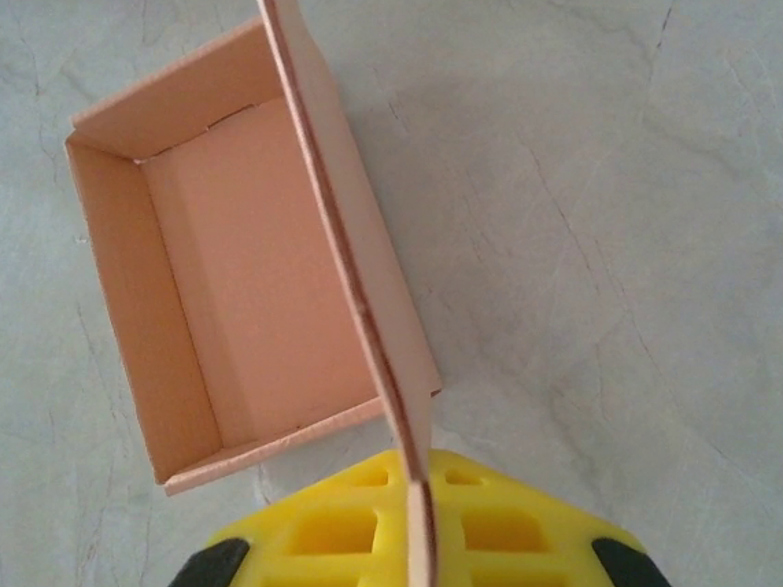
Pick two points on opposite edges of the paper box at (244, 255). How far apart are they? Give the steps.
True size ≈ 15.1 cm
Edges: (184, 57), (301, 441)
Apparent size = sqrt((301 - 184)^2 + (441 - 57)^2) = 401 px
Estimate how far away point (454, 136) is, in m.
0.227
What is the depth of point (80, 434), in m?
0.251
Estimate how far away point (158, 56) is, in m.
0.270
